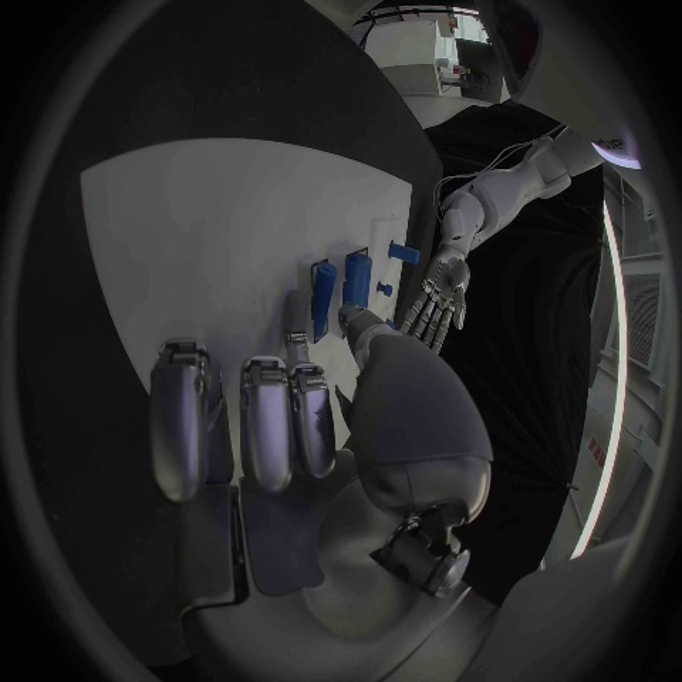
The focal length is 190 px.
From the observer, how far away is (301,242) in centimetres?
13.7

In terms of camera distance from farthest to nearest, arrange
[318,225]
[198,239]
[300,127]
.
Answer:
1. [318,225]
2. [300,127]
3. [198,239]

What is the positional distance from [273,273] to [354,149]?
0.13 meters

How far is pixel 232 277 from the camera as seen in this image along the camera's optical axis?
0.10m

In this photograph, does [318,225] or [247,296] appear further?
[318,225]

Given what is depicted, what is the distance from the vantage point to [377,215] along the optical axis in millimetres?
219

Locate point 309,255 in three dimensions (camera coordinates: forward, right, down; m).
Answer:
(0.147, -0.021, -0.054)

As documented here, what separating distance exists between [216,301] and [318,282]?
77 millimetres

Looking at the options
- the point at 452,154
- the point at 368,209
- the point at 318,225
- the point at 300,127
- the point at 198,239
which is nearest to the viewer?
the point at 198,239

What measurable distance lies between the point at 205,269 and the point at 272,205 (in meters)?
0.05

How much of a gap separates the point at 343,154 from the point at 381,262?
142 mm

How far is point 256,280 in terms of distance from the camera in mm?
116

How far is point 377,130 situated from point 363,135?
0.04 m

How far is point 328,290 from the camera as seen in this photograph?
0.15m

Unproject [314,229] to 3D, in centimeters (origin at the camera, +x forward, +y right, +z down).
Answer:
(14.3, -1.7, -7.1)

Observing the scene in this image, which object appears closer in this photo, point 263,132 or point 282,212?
point 263,132

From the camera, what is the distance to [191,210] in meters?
0.07

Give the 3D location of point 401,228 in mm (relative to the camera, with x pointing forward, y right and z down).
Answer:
(305, 116, -158)

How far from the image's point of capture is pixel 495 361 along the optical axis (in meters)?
0.67

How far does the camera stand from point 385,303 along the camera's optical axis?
332 millimetres

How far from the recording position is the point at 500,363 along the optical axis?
0.67 m

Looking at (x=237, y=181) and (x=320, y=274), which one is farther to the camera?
(x=320, y=274)
